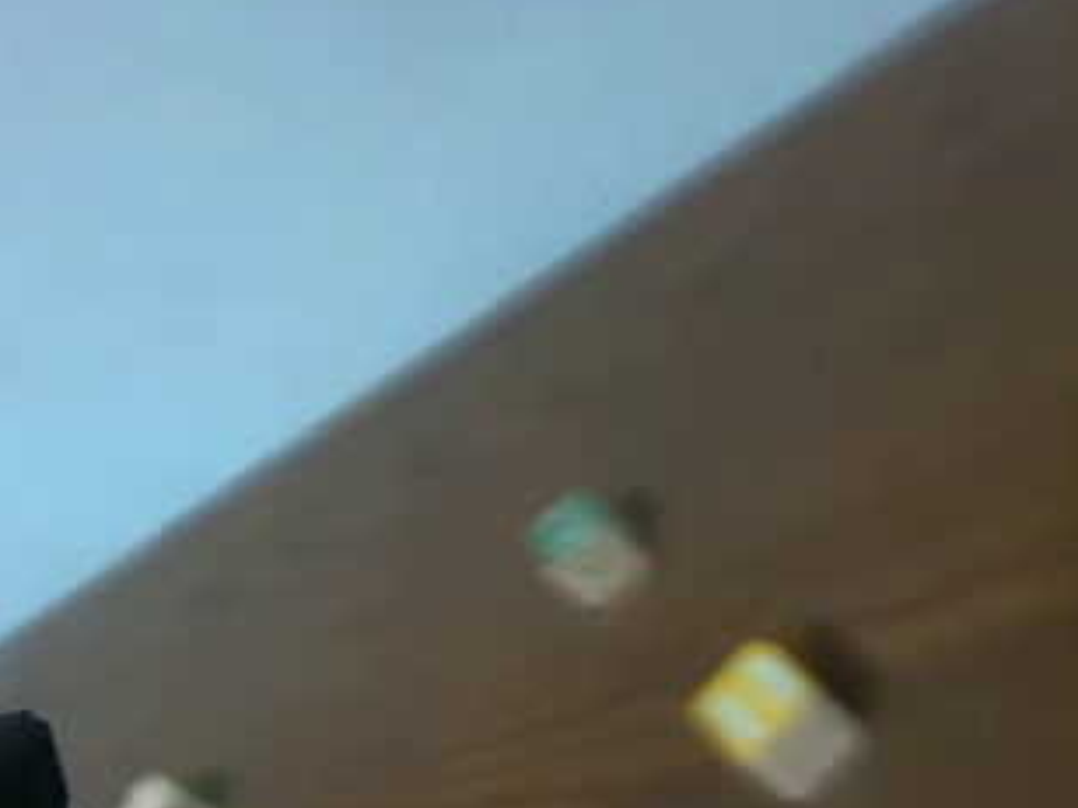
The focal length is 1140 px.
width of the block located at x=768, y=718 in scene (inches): 1.8
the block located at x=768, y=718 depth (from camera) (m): 0.333
